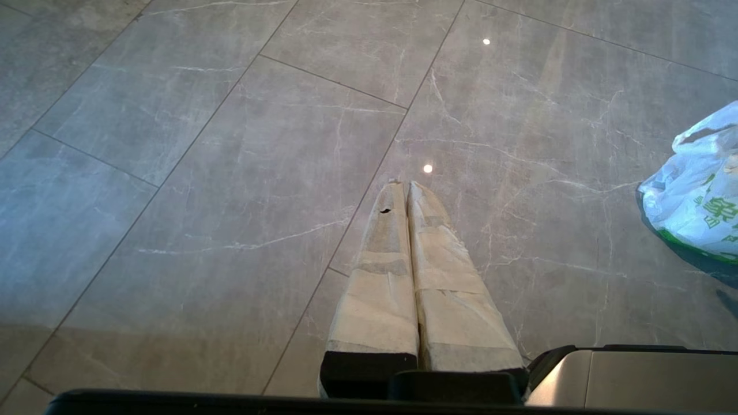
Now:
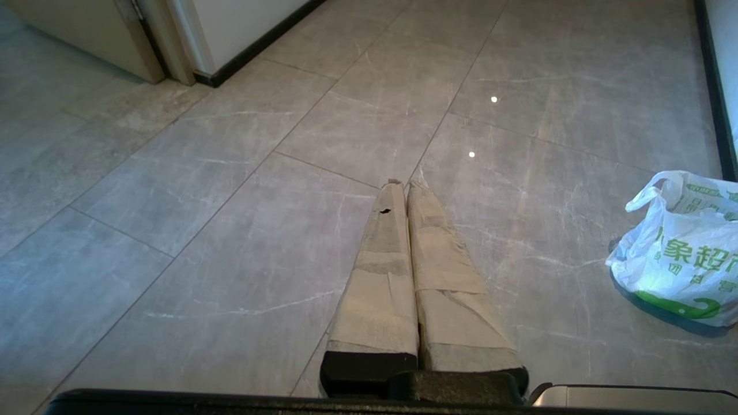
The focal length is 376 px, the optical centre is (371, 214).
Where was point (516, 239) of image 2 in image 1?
[539, 160]
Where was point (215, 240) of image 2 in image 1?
[202, 166]
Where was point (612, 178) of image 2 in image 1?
[659, 83]
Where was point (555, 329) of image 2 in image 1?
[573, 262]
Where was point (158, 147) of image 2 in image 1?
[124, 52]
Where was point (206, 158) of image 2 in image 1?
[181, 65]
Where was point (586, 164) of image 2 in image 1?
[630, 65]
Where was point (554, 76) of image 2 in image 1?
out of view
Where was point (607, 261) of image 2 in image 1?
[641, 187]
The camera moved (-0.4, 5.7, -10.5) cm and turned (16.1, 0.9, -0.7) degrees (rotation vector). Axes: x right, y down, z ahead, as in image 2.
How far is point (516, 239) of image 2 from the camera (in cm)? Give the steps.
In image 1: (539, 160)
Lens distortion: small
Corrected for the turn = (539, 160) rotated by (-16.1, -0.9, 0.7) degrees = (532, 268)
Parallax in y = 268 − 239 = 29 px
Pixels from centre = 268 − 214 = 54 px
Depth = (focal length × move down − pixels from centre × move ahead) / parallax = (376 × 5.7 − 54 × (-10.5)) / 29 = (2143.2 − (-567)) / 29 = 2710.2 / 29 = 93.5 cm
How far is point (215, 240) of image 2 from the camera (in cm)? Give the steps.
In image 1: (202, 166)
Lens distortion: small
Corrected for the turn = (202, 166) rotated by (-16.1, -0.9, 0.7) degrees = (194, 270)
Parallax in y = 270 − 240 = 30 px
Pixels from centre = 270 − 214 = 56 px
Depth = (focal length × move down − pixels from centre × move ahead) / parallax = (376 × 5.7 − 56 × (-10.5)) / 30 = (2143.2 − (-588)) / 30 = 2731.2 / 30 = 91.0 cm
